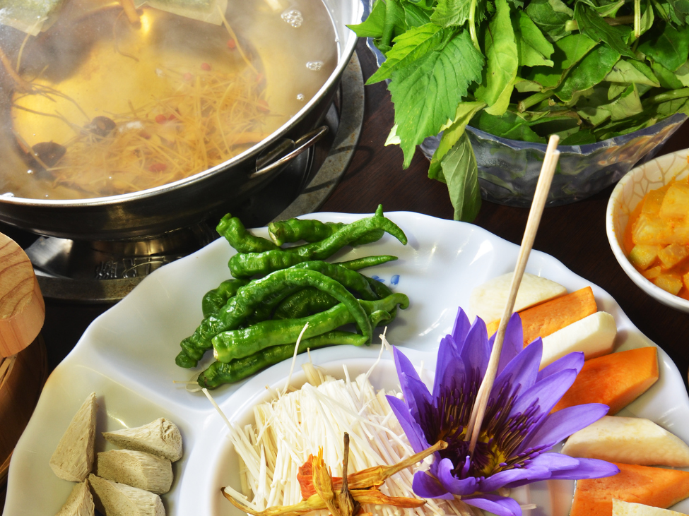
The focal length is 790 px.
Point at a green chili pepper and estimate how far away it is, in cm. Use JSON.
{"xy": [256, 298], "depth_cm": 41.7}
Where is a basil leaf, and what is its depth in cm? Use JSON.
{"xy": [432, 86], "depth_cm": 37.8}
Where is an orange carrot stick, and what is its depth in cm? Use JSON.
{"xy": [554, 315], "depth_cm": 40.3}
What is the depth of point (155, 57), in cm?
52.8
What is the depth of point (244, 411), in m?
0.398
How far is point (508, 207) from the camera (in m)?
0.479
